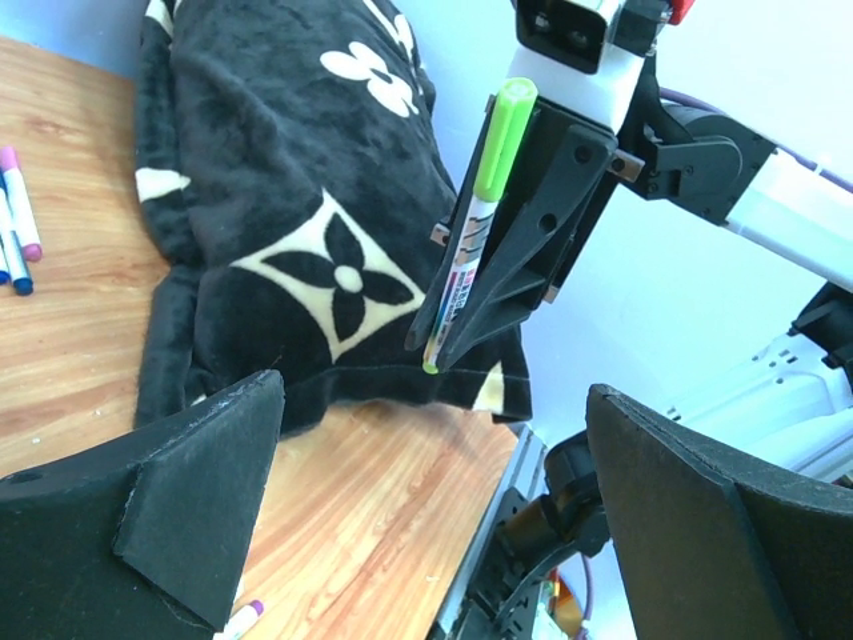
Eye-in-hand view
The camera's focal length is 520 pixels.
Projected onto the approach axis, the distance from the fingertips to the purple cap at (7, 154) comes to 10.7 in.
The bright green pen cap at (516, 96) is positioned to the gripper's right.
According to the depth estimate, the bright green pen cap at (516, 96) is 6.5 in from the camera.
